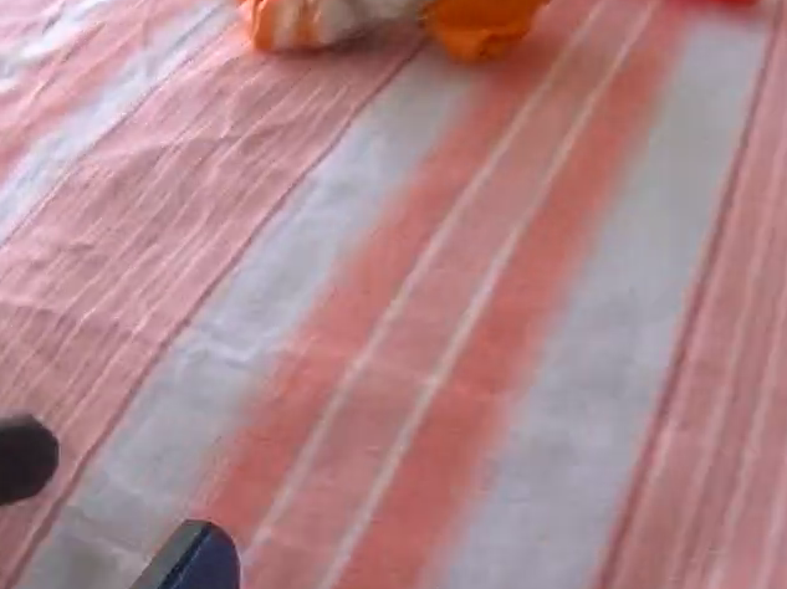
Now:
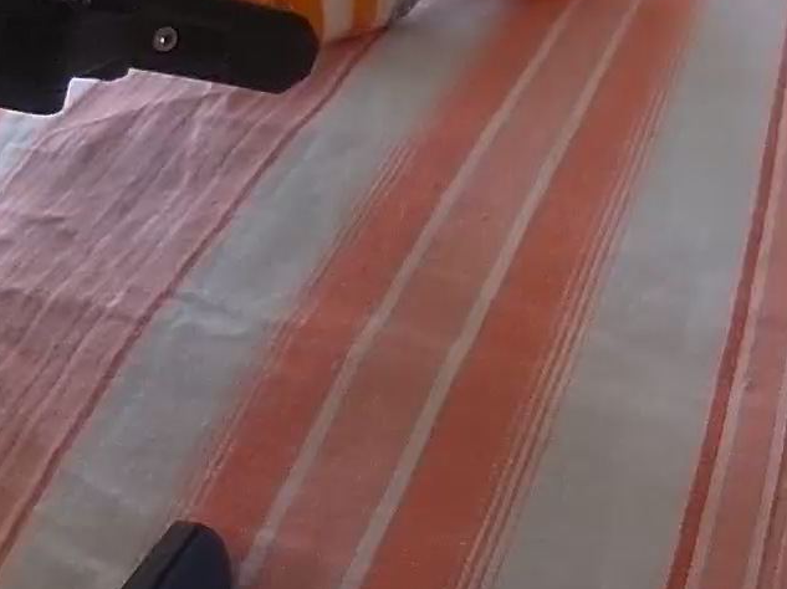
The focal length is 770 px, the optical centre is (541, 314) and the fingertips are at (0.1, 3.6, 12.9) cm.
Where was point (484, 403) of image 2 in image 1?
[453, 430]
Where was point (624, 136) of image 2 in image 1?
[592, 192]
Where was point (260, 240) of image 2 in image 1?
[266, 278]
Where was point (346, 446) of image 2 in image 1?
[334, 460]
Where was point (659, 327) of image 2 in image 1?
[606, 370]
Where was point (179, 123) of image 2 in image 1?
[198, 163]
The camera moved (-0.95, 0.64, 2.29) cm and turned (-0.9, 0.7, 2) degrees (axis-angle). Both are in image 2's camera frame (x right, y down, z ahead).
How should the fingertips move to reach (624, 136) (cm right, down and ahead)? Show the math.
In image 1: (592, 192)
Lens distortion: small
Corrected for the turn = (592, 192) rotated by (0.9, -0.7, -2) degrees = (578, 178)
Disparity in x = 578 - 624 = -46 px
Pixels from centre = 578 - 541 = 37 px
Depth = (focal length * move right - pixels from centre * move ahead) / disparity = (770 * (-0.95) - 37 * 2.29) / (-46) = (-731.5 - 84.73) / (-46) = -816.23 / (-46) = 17.7 cm
Right of the camera = (x - centre x) * depth / focal length = (624 - 541) * 17.7 / 770 = 1.9 cm
Down from the camera = (y - centre y) * depth / focal length = (136 - 314) * 17.7 / 770 = -4.1 cm
From the fingertips = (right, down, depth) - fingertips = (1.9, -4.1, 17.7) - (0.1, 3.6, 12.9) = (1.8, -7.7, 4.8) cm
Between the fingers? no
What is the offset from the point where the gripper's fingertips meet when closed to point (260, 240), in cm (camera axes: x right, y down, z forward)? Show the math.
In image 1: (266, 278)
Lens distortion: small
Corrected for the turn = (266, 278) rotated by (0.9, -0.7, -2) degrees = (254, 276)
Disparity in y = 276 - 240 = 36 px
Pixels from centre = 276 - 314 = -38 px
Depth = (focal length * move down - pixels from centre * move ahead) / disparity = (770 * 0.64 - (-38) * 2.29) / 36 = (492.8 - (-87.02)) / 36 = 579.82 / 36 = 16.1 cm
Right of the camera: about -6.2 cm
Down from the camera: about -1.6 cm
From the fingertips = (right, down, depth) - fingertips = (-6.2, -1.6, 16.1) - (0.1, 3.6, 12.9) = (-6.3, -5.2, 3.2) cm
Between the fingers? no
